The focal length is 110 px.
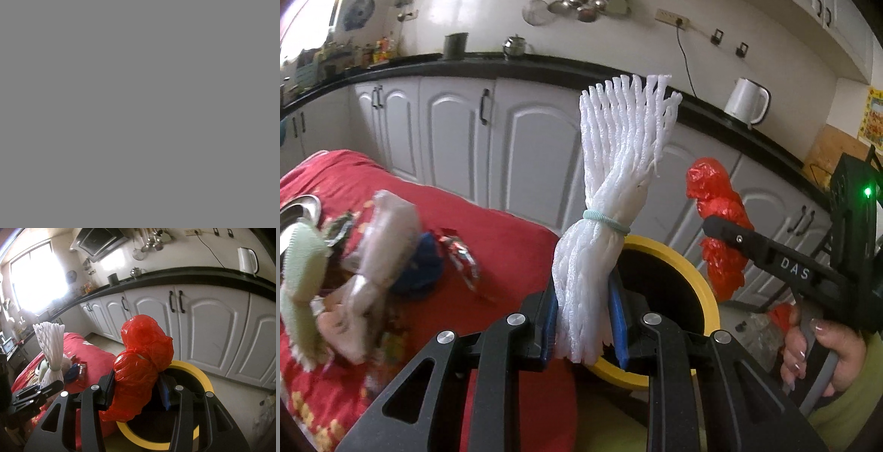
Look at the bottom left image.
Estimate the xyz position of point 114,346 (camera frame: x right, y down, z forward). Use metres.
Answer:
(-0.304, 0.072, 1.394)

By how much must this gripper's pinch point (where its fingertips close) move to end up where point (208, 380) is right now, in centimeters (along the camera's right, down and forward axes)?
(19.7, 7.1, 10.1)

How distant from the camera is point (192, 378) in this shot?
0.925ft

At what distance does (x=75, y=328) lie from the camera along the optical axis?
1599 mm

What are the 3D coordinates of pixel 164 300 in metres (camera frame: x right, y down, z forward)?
(0.156, -0.236, 0.572)

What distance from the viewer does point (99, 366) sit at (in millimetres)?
323

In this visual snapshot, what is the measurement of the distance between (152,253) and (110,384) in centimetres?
127.6

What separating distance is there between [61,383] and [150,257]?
1.297 m

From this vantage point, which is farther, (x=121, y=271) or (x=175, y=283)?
(x=121, y=271)

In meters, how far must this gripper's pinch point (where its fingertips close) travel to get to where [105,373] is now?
0.200

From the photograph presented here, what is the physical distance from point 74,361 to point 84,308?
1.323m

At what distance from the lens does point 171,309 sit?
0.559 metres

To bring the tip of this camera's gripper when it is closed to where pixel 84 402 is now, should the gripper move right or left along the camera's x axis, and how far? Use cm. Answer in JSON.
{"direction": "left", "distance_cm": 3.7}

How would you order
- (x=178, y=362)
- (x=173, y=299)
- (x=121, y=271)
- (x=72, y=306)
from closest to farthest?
(x=178, y=362) → (x=173, y=299) → (x=121, y=271) → (x=72, y=306)

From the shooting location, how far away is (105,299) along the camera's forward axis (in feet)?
3.103

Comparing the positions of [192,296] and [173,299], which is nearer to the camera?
[192,296]

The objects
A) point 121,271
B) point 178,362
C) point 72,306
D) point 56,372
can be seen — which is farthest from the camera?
point 72,306

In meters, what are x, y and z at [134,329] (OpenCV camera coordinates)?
(-0.003, -0.014, 0.117)

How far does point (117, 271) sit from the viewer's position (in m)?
1.304

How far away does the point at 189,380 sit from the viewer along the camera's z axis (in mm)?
291

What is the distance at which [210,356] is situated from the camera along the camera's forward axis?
0.570 metres

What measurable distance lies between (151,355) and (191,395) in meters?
0.053

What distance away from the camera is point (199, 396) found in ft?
0.220

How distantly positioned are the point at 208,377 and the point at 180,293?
651 mm

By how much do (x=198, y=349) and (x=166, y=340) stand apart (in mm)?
615

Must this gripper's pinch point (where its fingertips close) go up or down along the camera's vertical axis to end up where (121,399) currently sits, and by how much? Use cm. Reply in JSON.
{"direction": "down", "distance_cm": 1.9}

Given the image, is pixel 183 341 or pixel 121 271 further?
pixel 121 271
